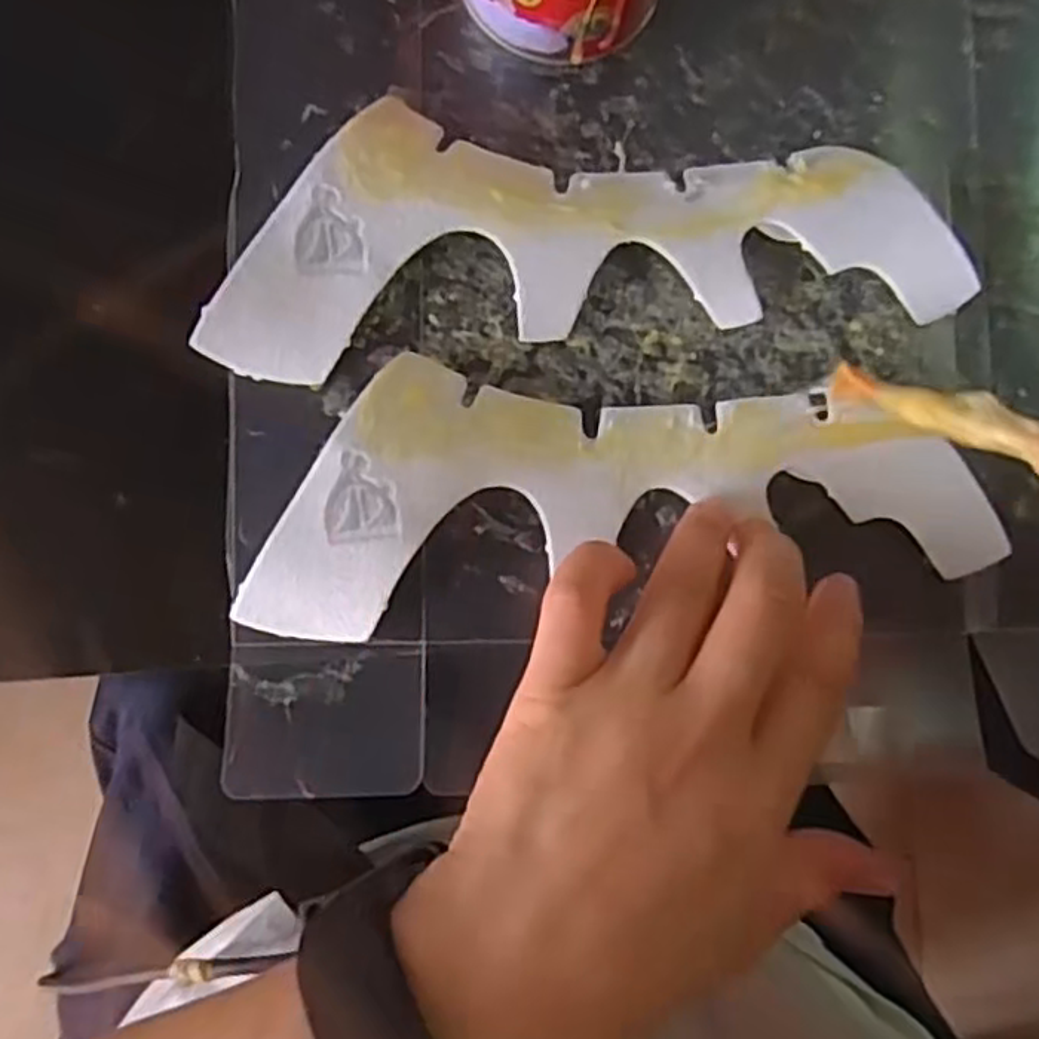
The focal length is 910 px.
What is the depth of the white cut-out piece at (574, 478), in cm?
26.7
